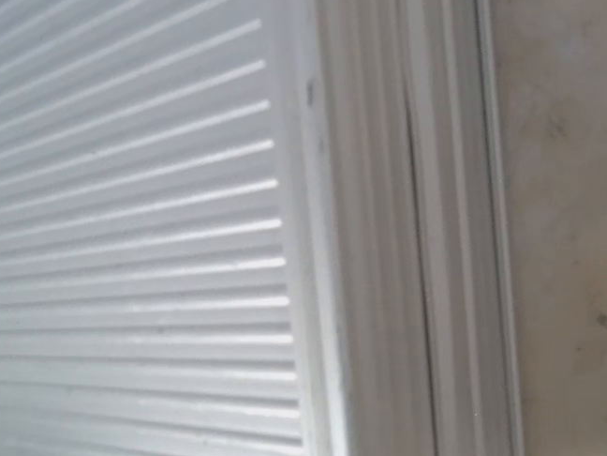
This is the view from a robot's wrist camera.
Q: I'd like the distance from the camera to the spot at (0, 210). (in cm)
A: 12.2 cm
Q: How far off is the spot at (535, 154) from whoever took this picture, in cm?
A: 11.9 cm
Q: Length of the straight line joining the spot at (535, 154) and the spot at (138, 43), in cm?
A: 7.3 cm
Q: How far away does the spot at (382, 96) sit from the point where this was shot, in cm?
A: 8.2 cm
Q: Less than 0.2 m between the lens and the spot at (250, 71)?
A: Yep
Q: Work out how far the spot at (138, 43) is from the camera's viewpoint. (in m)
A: 0.096 m
